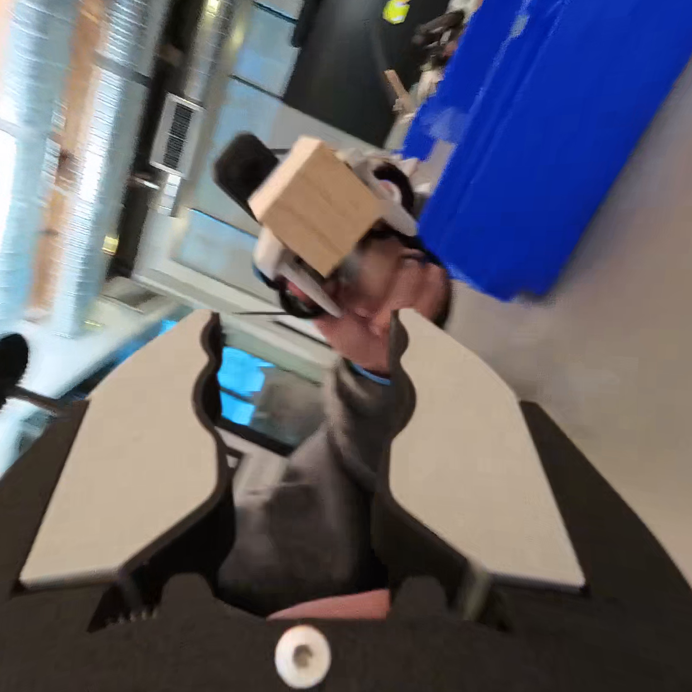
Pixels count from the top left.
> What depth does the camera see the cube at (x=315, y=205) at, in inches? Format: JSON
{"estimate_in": 7.1}
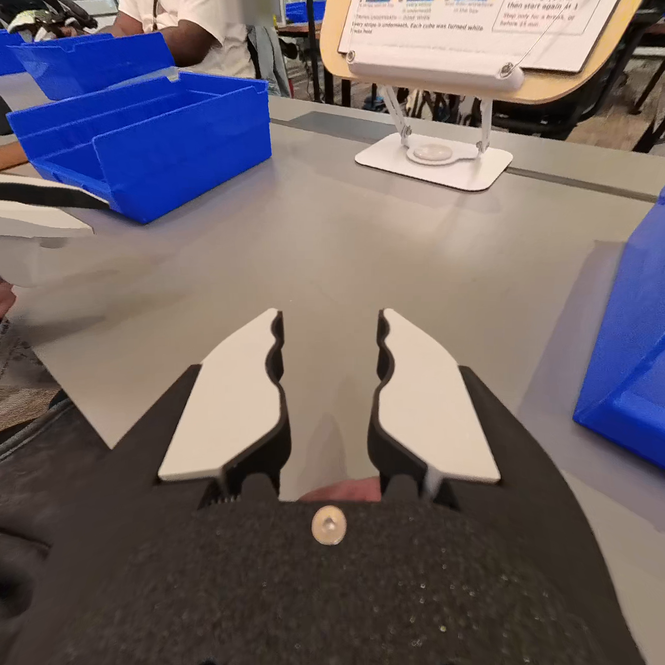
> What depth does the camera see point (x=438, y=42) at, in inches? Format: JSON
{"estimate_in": 12.3}
